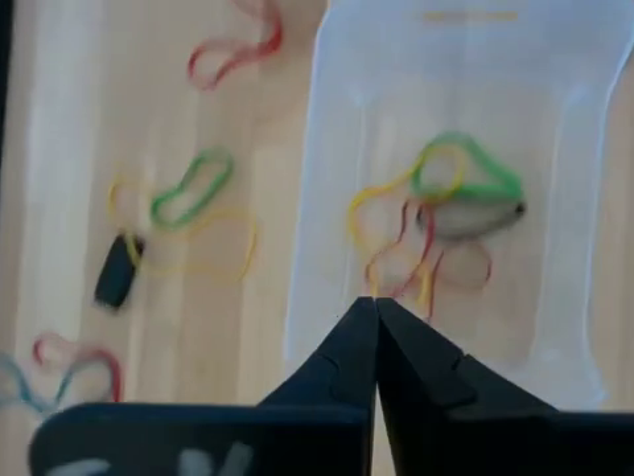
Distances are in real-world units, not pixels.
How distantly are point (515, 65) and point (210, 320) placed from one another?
0.863ft

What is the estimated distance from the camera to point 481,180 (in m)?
0.261

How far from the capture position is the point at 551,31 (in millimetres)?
256

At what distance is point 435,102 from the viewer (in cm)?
27.2

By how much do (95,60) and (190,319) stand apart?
0.226m

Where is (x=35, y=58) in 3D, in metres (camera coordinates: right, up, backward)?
(-0.243, 0.154, -0.369)

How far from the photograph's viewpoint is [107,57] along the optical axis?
0.347 meters

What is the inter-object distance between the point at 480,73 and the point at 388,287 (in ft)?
0.478

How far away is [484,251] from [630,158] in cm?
9.6

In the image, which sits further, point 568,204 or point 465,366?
point 568,204

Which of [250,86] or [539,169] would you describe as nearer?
[539,169]

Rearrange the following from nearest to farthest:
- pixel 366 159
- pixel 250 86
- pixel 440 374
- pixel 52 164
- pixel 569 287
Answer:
pixel 440 374 < pixel 569 287 < pixel 366 159 < pixel 250 86 < pixel 52 164

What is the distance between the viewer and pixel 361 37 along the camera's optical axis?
28.9cm

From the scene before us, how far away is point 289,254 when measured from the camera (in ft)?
0.968

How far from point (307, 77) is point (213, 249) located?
0.455 ft

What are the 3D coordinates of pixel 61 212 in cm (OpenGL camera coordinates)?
(-21.1, 2.1, -35.2)

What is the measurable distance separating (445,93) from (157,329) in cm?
26.3

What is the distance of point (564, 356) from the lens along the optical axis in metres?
0.245

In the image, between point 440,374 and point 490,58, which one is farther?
point 490,58

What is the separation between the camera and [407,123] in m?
0.276

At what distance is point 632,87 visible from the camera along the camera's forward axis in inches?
9.55

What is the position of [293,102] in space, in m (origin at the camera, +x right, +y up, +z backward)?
(-0.016, 0.094, -0.300)

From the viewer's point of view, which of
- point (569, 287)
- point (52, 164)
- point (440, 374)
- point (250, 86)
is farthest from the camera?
point (52, 164)
